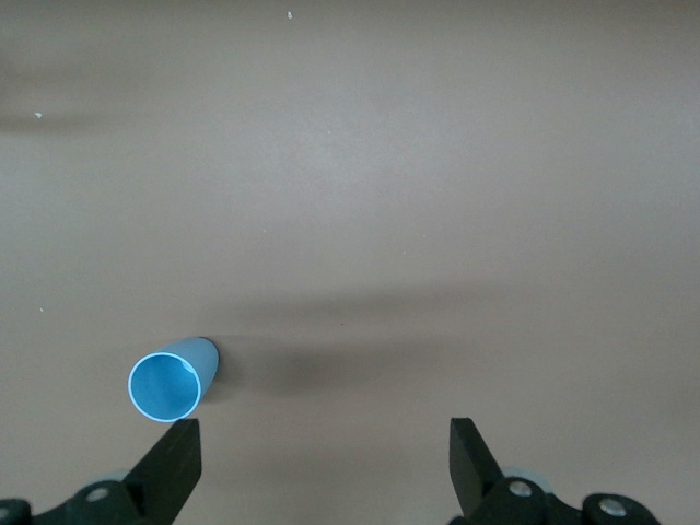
range to the cup from gripper tips ... 42.7 cm
